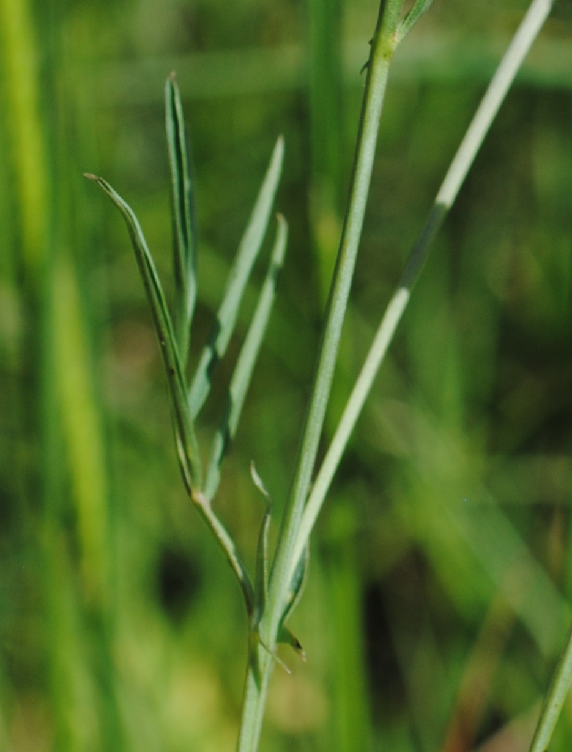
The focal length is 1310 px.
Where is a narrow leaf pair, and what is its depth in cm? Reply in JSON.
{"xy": [221, 326], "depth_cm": 17.9}
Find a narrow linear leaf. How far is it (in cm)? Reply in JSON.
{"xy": [164, 340], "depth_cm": 16.0}
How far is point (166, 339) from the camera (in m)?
0.16
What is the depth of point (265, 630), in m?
0.16
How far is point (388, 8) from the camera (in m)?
0.14
